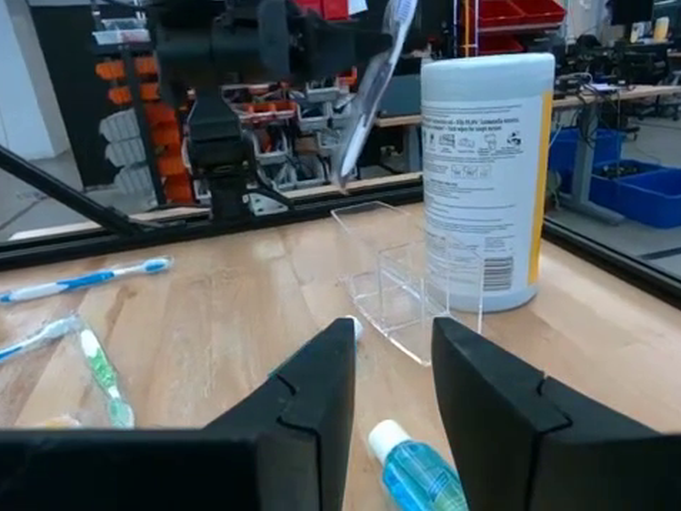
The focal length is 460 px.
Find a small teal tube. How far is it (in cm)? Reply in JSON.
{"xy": [410, 468], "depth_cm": 24.2}
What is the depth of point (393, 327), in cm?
40.9
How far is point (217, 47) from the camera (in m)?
0.40
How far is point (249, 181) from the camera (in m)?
0.68
